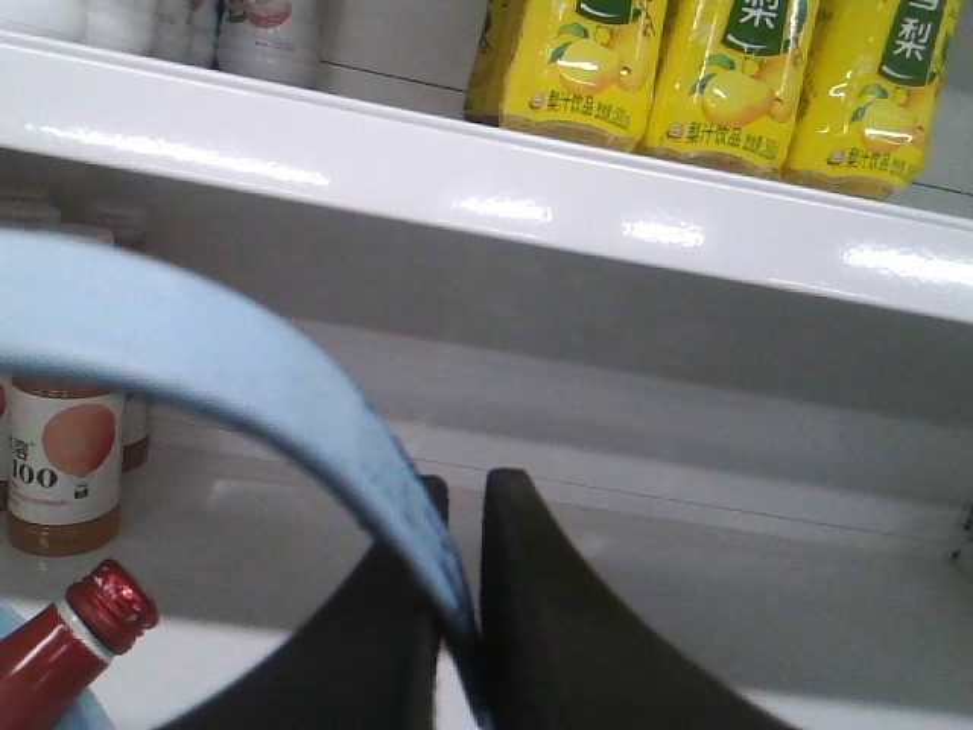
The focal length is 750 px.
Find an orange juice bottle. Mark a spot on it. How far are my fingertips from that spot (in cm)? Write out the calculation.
Where the fingertips would meet: at (471, 517), depth: about 12.0 cm
Orange juice bottle: at (876, 69), depth: about 31.8 cm
Ahead = object depth - fingertip depth = 31.8 - 12.0 = 19.8 cm
Right of the fingertips: about 17.1 cm
Down from the fingertips: about -14.0 cm
Straight-line distance = sqrt(ahead^2 + right^2 + down^2) = sqrt(19.8^2 + 17.1^2 + (-14.0)^2) = 29.7 cm
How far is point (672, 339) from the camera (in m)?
0.626
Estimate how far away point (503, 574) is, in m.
0.087
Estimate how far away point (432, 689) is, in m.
0.063
